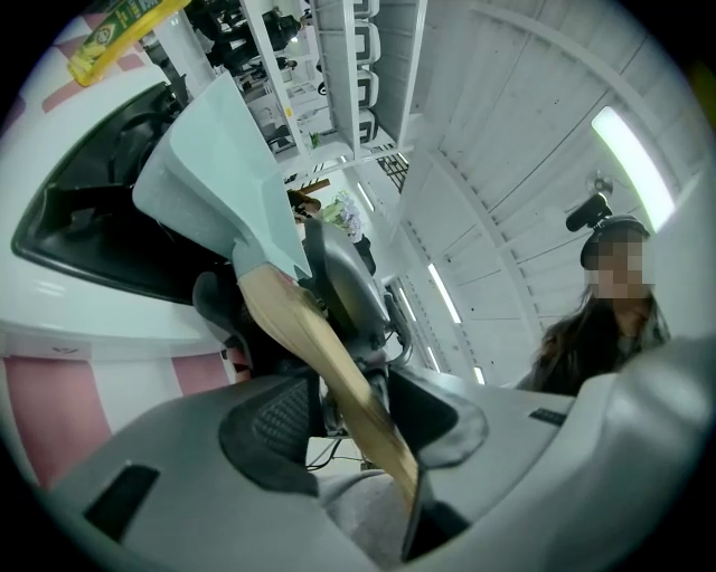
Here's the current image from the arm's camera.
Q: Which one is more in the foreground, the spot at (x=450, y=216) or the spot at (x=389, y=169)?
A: the spot at (x=450, y=216)
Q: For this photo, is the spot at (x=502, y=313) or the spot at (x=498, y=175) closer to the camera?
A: the spot at (x=498, y=175)
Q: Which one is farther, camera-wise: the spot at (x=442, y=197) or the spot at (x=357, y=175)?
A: the spot at (x=357, y=175)
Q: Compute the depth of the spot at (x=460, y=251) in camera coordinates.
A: 2.63 m
